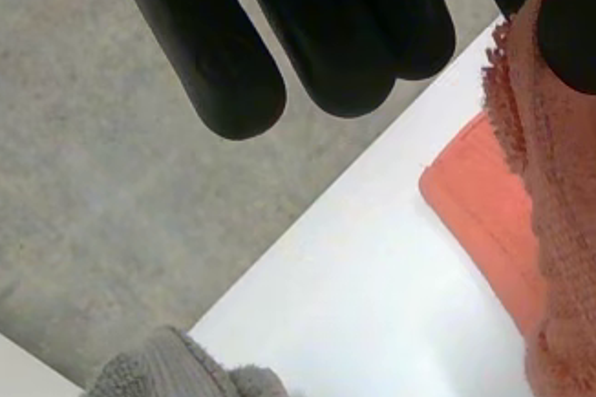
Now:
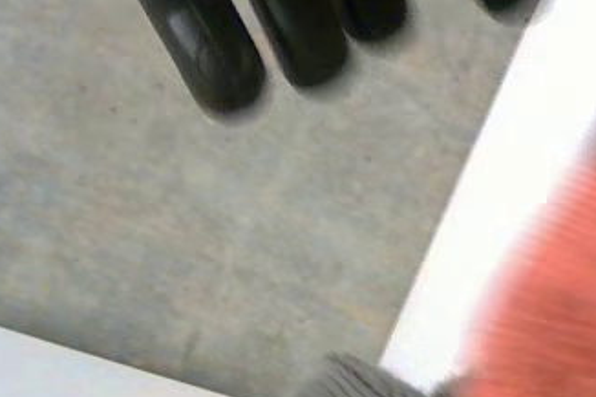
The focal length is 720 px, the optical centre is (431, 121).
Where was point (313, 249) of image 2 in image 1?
[144, 250]
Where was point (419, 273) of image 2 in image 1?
[222, 297]
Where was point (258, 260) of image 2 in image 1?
[94, 243]
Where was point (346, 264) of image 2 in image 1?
[166, 270]
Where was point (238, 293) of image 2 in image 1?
[66, 264]
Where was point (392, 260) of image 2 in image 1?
[204, 280]
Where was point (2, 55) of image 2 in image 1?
out of view
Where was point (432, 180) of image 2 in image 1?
[261, 227]
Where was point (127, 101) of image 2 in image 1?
[40, 79]
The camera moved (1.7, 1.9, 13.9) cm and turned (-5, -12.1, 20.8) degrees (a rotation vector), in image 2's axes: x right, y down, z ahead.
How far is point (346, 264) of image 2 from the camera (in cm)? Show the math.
Match in image 1: (166, 270)
Lens distortion: small
Corrected for the turn = (166, 270) rotated by (5, 12.1, -20.8) degrees = (382, 254)
Parallax in x = 382 - 346 = 36 px
Pixels from centre = 382 - 431 = -49 px
Depth = (focal length * move right - pixels from centre * move ahead) / parallax = (720 * 1.7 - (-49) * 13.9) / 36 = (1224 - (-681.1)) / 36 = 1905.1 / 36 = 52.9 cm
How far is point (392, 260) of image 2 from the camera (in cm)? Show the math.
Match in image 1: (204, 280)
Lens distortion: small
Corrected for the turn = (204, 280) rotated by (5, 12.1, -20.8) degrees = (418, 252)
Parallax in x = 418 - 392 = 26 px
Pixels from centre = 418 - 431 = -13 px
Depth = (focal length * move right - pixels from centre * move ahead) / parallax = (720 * 1.7 - (-13) * 13.9) / 26 = (1224 - (-180.7)) / 26 = 1404.7 / 26 = 54.0 cm
